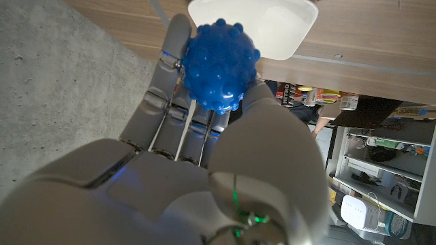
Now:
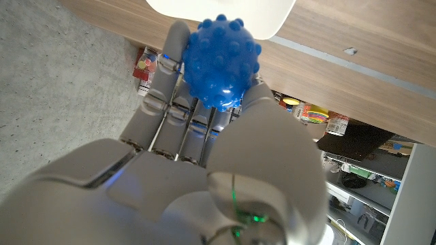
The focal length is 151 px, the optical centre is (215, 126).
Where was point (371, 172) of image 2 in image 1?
[399, 142]
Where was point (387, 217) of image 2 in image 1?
[420, 184]
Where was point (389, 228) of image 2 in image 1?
[422, 196]
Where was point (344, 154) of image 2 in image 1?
[361, 126]
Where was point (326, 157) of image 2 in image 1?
[349, 135]
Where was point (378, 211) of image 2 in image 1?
[411, 179]
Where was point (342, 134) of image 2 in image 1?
[354, 108]
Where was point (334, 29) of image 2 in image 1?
[326, 48]
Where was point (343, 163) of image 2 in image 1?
[367, 138]
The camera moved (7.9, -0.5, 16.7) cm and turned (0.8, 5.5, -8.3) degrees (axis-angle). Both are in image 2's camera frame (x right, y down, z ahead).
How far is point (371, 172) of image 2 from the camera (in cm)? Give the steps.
Same point in image 1: (399, 142)
Lens distortion: small
Without the rotation = (399, 142) rotated by (-0.8, -5.5, 8.3) degrees = (363, 165)
Shift in x = 363 - 371 = -8 px, too small to triangulate
Estimated depth: about 155.8 cm
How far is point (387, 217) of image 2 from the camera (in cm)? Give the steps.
Same point in image 1: (420, 184)
Lens distortion: small, but non-square pixels can throw off triangulation
Estimated depth: about 147.0 cm
